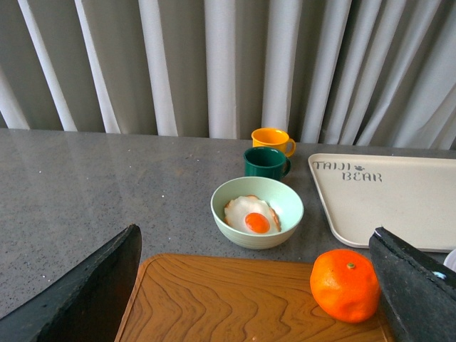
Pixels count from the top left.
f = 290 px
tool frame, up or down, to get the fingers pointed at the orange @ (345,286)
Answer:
down
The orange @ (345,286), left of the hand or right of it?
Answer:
right
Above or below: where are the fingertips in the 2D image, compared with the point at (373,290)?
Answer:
above
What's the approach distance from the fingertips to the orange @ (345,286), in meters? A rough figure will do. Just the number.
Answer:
0.11
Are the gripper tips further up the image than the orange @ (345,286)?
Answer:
yes
